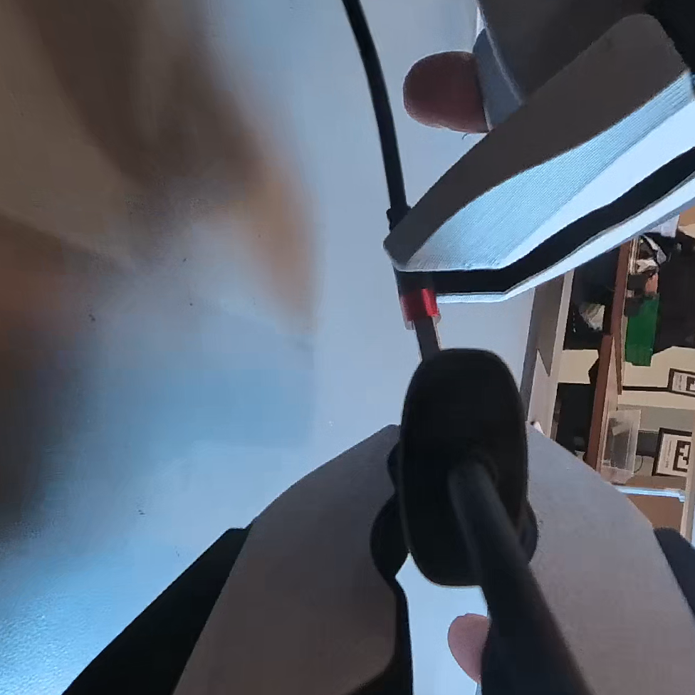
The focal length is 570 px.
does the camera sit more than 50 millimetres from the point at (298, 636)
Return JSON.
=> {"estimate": true}
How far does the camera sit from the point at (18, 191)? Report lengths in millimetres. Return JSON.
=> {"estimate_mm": 105}
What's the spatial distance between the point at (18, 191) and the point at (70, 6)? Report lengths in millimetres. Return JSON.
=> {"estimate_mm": 32}
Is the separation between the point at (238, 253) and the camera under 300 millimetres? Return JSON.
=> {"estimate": true}
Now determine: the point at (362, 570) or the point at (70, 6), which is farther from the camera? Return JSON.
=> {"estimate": "point at (70, 6)"}
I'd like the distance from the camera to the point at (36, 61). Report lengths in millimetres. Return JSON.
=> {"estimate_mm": 109}
